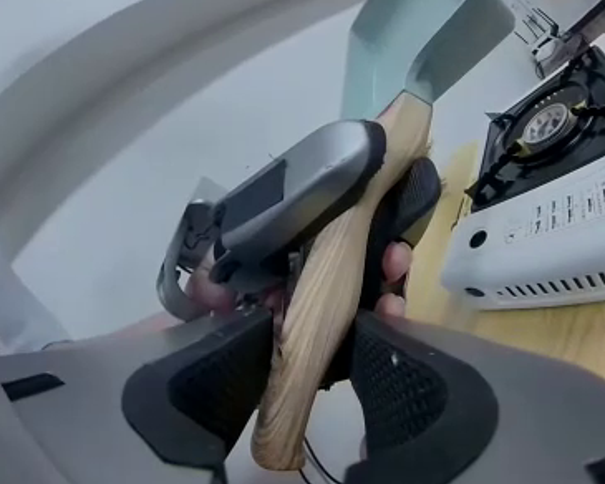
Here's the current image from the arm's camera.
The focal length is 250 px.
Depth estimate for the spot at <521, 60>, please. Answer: ~100.6 centimeters
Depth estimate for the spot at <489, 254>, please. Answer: ~20.2 centimeters
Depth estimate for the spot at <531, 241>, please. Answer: ~16.8 centimeters
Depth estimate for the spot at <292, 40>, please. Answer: ~54.9 centimeters
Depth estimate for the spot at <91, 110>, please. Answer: ~38.7 centimeters
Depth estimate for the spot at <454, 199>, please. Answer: ~46.9 centimeters
